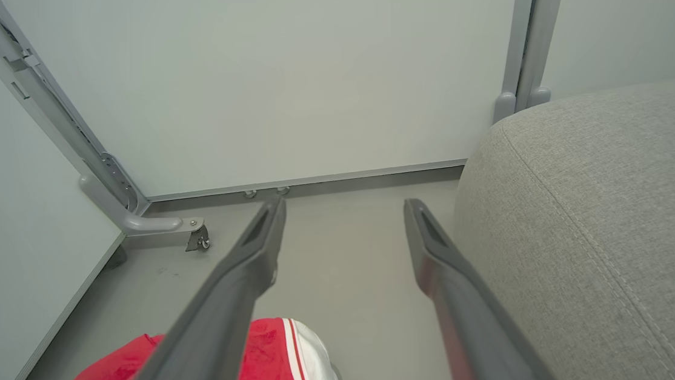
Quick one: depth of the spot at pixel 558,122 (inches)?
12.7 in.

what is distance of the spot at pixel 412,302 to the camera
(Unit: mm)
559 mm.

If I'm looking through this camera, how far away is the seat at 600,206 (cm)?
23.8 cm.

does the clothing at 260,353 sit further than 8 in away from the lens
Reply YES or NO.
YES.

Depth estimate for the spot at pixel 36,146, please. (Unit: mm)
551 mm.

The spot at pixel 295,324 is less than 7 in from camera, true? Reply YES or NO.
NO.

